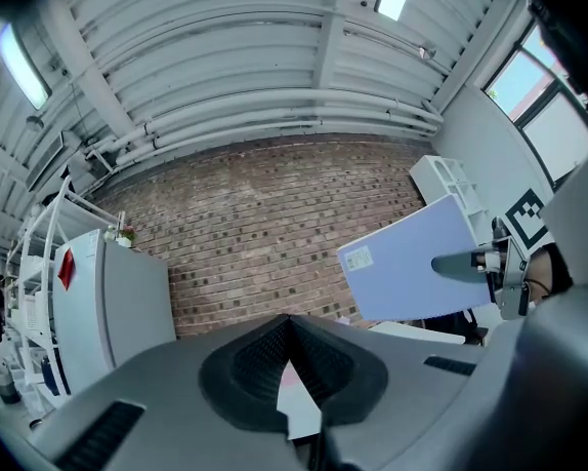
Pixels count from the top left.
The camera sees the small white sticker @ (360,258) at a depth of 30.7cm.
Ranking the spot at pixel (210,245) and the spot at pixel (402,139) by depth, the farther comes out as the spot at pixel (402,139).
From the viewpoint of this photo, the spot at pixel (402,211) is 124.7cm away.
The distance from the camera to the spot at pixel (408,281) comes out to 24.3cm.
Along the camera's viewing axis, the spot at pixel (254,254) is 100.7cm out.
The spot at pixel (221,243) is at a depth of 100.9cm.
